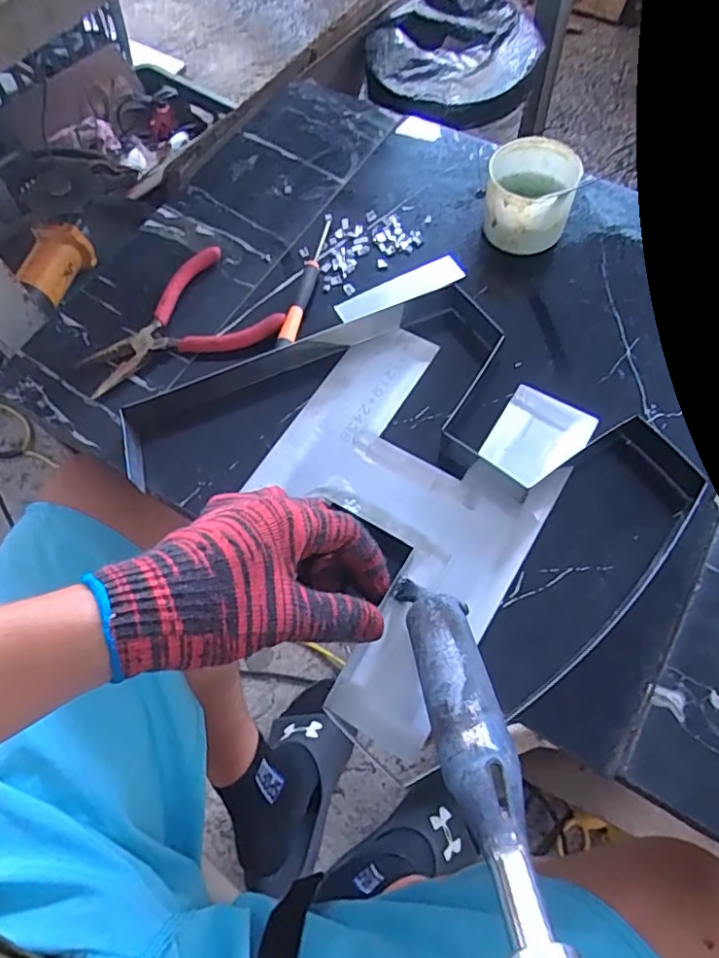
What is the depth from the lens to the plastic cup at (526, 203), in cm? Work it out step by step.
Edge pixels: (534, 135), (534, 255)
Real size across the line of sight: about 9.2 cm
Apparent size = 255 - 135 = 120 px
Focal length: about 590 px
Distance = focal length * real size / apparent size = 590 * 9.2 / 120 = 45.2 cm
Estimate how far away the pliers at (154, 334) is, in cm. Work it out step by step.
Edge pixels: (88, 365), (212, 246)
Real size across the line of sight: about 13.2 cm
Apparent size = sqrt((212 - 88)^2 + (365 - 246)^2) = 172 px
Distance = focal length * real size / apparent size = 590 * 13.2 / 172 = 45.3 cm
